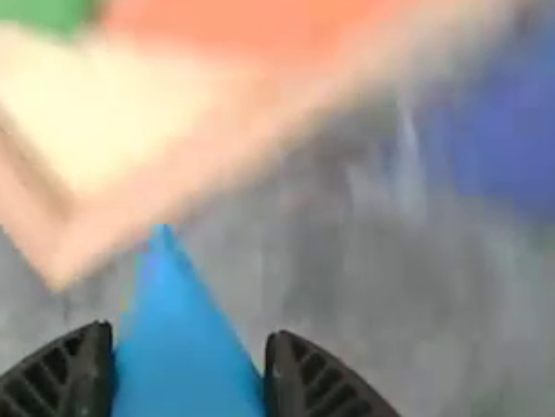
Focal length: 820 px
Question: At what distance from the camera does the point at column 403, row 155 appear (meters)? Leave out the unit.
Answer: 0.167

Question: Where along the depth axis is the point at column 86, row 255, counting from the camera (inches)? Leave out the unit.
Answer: 6.3

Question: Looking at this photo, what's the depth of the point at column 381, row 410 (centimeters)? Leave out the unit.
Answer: 11.0

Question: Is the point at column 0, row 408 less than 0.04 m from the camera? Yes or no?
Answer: no

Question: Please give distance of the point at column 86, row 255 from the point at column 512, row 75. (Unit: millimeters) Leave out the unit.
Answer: 89

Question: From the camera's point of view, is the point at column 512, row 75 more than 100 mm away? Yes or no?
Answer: yes

